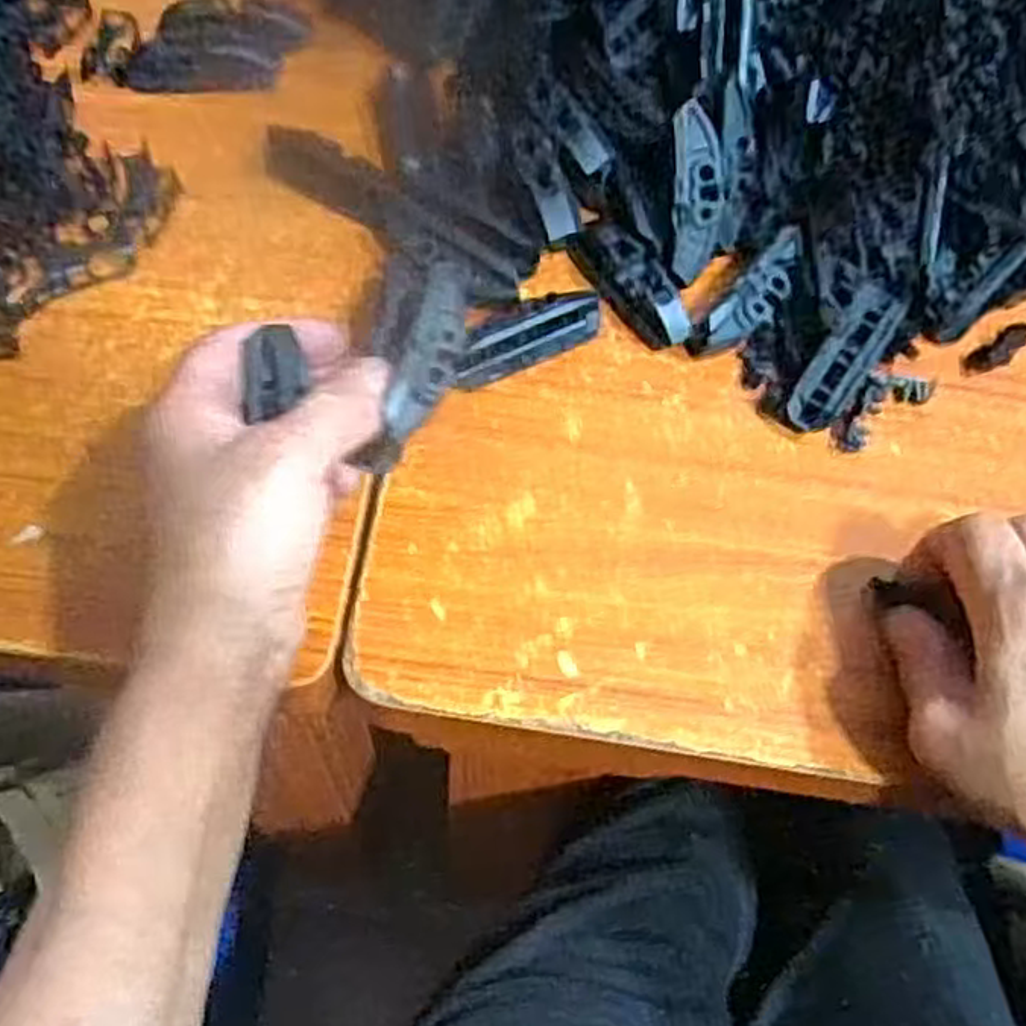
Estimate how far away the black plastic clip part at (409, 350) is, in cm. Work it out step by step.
Edge pixels: (437, 257), (390, 468)
Real span: about 7.6 cm
Span in the image = sqrt((437 - 390)^2 + (468 - 257)^2) = 216 px
Focal length: about 1040 px
Distance = focal length * real span / span in the image = 1040 * 7.6 / 216 = 36.6 cm
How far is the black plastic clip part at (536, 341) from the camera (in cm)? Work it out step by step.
Edge pixels: (455, 365), (601, 303)
Real span: about 6.6 cm
Span in the image = sqrt((601 - 455)^2 + (365 - 303)^2) = 159 px
Distance = focal length * real span / span in the image = 1040 * 6.6 / 159 = 43.2 cm
